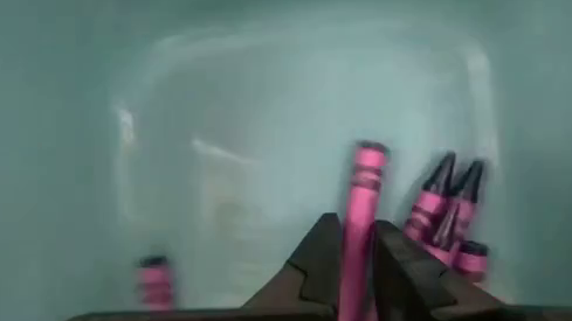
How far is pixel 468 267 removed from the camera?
108mm

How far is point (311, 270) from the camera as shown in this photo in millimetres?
70

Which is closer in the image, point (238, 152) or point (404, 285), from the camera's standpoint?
point (404, 285)

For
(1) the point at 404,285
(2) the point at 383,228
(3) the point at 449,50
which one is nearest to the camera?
(1) the point at 404,285

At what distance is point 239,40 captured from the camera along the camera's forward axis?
122 millimetres

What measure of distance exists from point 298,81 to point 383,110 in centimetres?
3.0

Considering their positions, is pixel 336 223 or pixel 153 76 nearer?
pixel 336 223

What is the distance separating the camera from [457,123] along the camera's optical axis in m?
0.117

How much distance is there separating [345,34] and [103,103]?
77mm

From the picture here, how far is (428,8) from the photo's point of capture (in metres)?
0.111

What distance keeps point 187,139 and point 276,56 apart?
0.039 metres

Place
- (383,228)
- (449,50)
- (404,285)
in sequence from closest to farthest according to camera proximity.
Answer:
(404,285), (383,228), (449,50)

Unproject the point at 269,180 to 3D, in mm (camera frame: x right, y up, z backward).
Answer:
(-5, -7, -124)

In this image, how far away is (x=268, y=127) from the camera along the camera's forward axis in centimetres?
12.4

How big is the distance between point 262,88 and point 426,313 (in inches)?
3.34

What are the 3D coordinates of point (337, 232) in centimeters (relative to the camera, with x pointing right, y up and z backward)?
(1.3, -1.8, -9.0)

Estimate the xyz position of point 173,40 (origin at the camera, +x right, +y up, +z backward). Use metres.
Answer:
(-0.033, 0.036, -0.117)

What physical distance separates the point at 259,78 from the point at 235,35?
15 mm

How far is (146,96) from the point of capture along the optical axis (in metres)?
0.124

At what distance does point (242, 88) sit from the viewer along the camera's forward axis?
0.124 m

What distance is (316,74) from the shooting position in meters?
0.124

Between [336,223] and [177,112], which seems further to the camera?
[177,112]

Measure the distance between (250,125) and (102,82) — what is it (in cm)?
4.5
